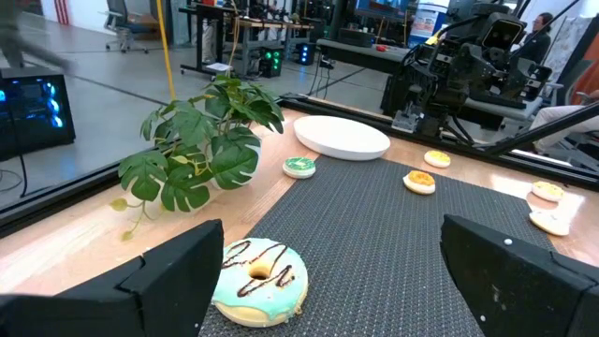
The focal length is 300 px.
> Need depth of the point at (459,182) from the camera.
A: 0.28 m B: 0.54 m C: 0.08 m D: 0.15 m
B
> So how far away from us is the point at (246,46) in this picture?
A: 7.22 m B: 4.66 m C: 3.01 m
B
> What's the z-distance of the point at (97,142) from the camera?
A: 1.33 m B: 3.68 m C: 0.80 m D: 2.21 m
D
